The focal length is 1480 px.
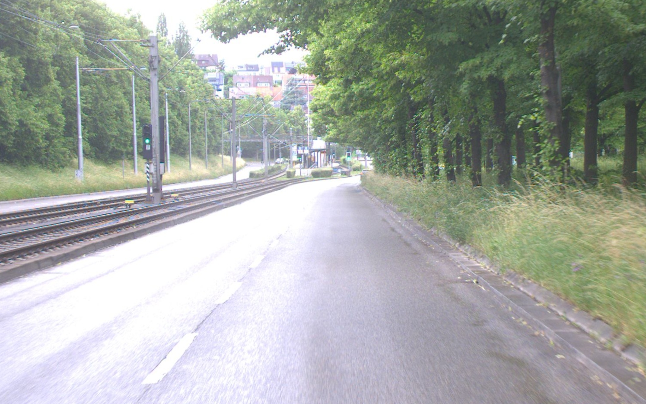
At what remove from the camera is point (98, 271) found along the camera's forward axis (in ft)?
71.1

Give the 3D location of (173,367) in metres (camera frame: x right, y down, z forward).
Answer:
(-1.12, 1.24, 11.19)

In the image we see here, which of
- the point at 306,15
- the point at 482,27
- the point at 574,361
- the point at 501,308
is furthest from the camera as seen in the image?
the point at 482,27

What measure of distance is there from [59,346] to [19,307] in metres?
3.53

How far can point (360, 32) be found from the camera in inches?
1394

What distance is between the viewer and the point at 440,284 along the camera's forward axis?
1922 centimetres

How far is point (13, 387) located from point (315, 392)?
213 cm

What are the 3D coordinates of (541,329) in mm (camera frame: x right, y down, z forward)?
(2046, 1187, 13842)

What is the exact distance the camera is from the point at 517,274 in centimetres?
1894

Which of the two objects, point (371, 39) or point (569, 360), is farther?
point (371, 39)

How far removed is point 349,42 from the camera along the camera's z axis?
117 ft

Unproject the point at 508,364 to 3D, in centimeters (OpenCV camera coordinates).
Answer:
(143, 125, 1141)

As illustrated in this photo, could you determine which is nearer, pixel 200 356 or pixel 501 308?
pixel 200 356

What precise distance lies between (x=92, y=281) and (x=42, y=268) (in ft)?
6.95

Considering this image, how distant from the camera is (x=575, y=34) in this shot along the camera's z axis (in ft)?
96.0

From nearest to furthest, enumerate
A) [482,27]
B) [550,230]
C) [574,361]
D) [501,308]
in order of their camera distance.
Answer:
[574,361] → [501,308] → [550,230] → [482,27]

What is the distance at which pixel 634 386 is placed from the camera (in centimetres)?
992

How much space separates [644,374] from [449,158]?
41.8m

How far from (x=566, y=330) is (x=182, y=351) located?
342cm

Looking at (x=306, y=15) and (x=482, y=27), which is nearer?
(x=306, y=15)

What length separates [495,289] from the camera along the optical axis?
18.4 m

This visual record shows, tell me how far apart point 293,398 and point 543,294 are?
714 cm

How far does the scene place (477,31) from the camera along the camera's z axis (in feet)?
104
